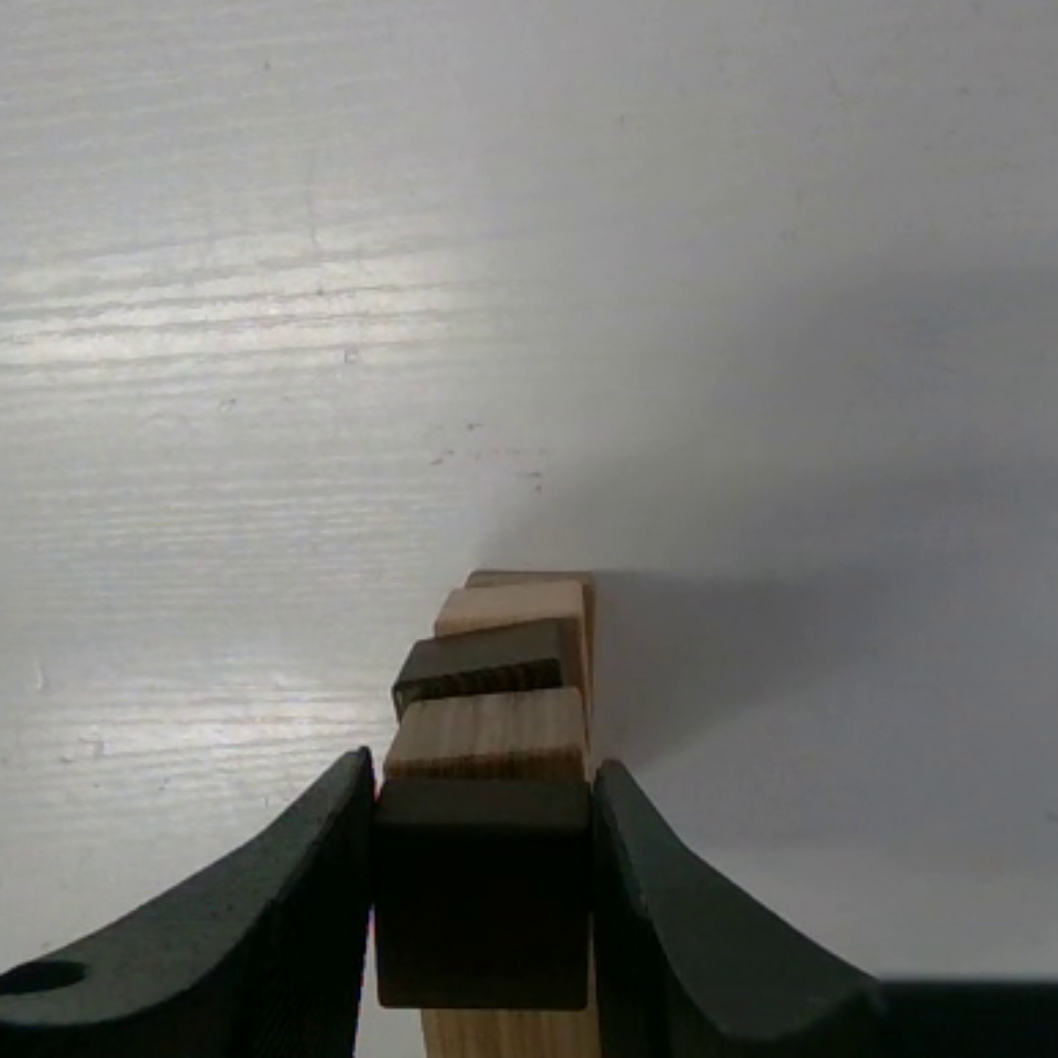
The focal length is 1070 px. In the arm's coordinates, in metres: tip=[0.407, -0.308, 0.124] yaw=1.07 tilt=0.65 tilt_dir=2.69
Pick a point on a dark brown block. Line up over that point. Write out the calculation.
Dark brown block: pixel (479, 857)
Where the gripper would land: (483, 770)
Offset right in the picture ≈ 0.000 m
Offset up in the picture ≈ -0.007 m
Picture right, in the arm's axes = (cos(yaw), sin(yaw)) = (cos(1.07), sin(1.07)) = (0.480, 0.877)
Picture up, in the arm's axes = (-sin(yaw), cos(yaw)) = (-0.877, 0.480)
Move = offset right · picture right + offset up · picture up = 0.000 · (0.480, 0.877) + (-0.007) · (-0.877, 0.480) = (0.006, -0.003) m
New position = tip + move = (0.407, -0.308) + (0.006, -0.003) = (0.413, -0.311) m
Distance to move = √(0.006² + (-0.003)²) = 0.007 m
Lined up already (within 0.02 m)? 0.007 < 0.02, so yes
